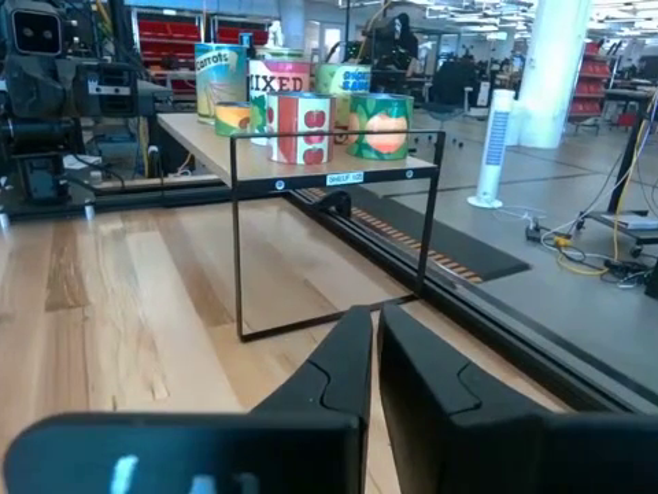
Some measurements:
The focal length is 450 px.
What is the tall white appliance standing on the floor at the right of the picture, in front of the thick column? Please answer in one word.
Fan
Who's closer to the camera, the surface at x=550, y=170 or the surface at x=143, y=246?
surface at x=143, y=246
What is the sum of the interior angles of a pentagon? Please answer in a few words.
540 degrees
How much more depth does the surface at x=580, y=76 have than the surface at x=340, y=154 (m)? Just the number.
3.674
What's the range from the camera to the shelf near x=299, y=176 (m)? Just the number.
0.364
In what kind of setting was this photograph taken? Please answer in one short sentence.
It was taken in a large indoor workshop or laboratory.
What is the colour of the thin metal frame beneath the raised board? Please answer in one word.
Black
